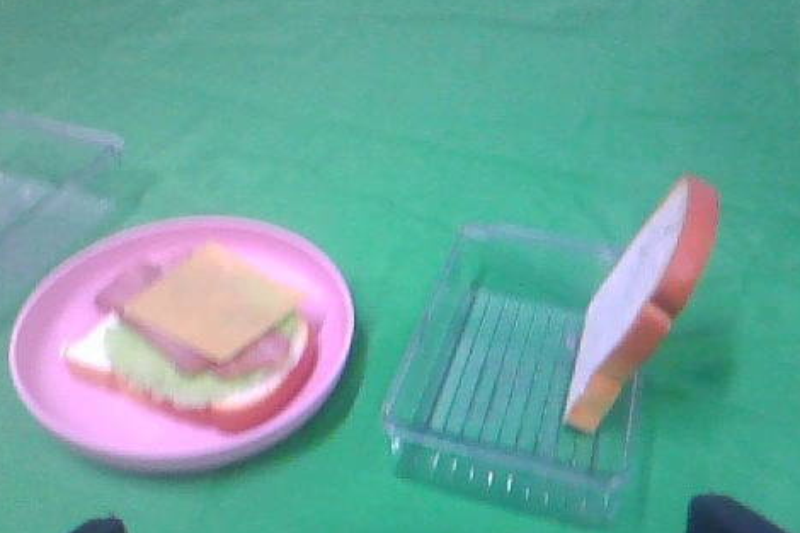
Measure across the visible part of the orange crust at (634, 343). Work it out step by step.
Physical size ≈ 15.3 cm
Endpoints: (592, 432), (709, 186)
Size in pixels = √((709 - 592)² + (432 - 186)²) = 272 px
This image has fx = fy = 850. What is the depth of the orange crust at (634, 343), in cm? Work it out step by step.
Distance = focal length · physical size / size in pixels = 850 · 15.3 / 272 = 47.8 cm
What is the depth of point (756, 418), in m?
0.522
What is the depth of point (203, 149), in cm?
74.1
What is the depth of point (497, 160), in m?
0.739
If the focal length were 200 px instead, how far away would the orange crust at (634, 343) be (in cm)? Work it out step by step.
Distance = focal length · physical size / size in pixels = 200 · 15.3 / 272 = 11.2 cm
